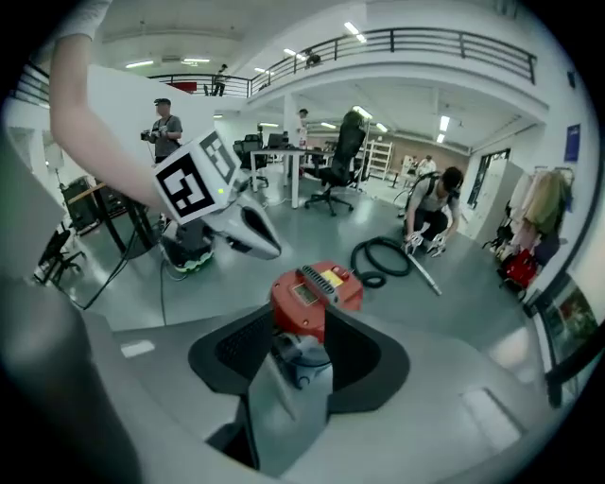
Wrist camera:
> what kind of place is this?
an indoor office or workshop space
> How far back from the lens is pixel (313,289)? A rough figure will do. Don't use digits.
three hundred thirty-one millimetres
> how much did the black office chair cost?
i can't tell its price from the photo.
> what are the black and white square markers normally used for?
they're normally used by cameras to track position and orientation.
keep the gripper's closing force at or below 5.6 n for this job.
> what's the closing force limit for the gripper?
5.6 n
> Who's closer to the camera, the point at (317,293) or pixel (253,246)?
pixel (253,246)
